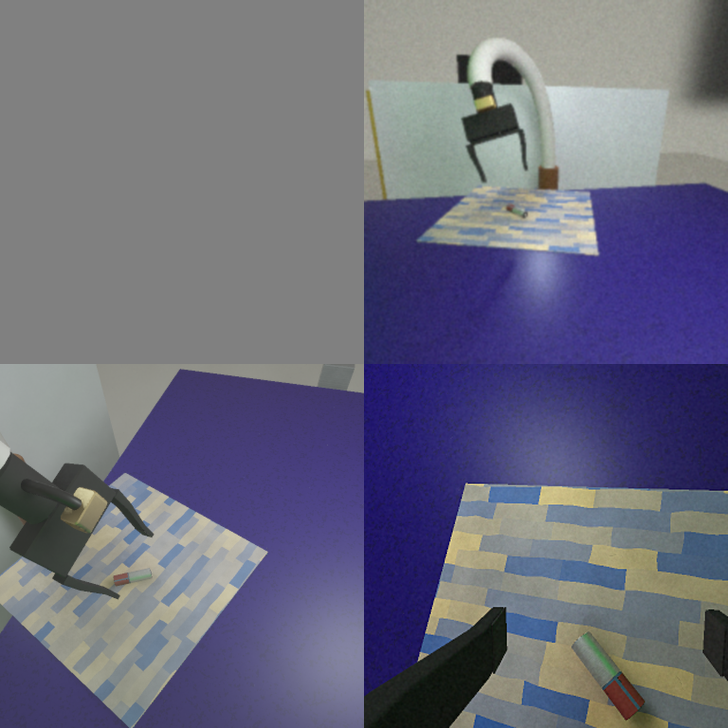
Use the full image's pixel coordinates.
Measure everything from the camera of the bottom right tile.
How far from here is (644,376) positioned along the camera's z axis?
0.314m

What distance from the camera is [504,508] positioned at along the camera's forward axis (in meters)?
0.346

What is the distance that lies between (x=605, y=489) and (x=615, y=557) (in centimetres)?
7.1

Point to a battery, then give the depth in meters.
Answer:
(608,675), 0.239 meters

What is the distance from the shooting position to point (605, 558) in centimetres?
28.3

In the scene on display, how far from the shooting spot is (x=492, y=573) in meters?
0.332

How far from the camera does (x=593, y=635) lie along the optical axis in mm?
271

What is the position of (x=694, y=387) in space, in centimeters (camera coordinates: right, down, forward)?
(15.2, -16.3, 28.7)

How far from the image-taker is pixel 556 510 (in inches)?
12.52

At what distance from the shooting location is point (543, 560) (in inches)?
12.22

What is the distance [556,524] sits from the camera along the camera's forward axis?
12.36 inches

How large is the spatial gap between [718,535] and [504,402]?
12.04 inches

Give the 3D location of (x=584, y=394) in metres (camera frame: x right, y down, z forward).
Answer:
(0.045, -0.177, 0.341)

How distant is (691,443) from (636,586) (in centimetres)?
15.0
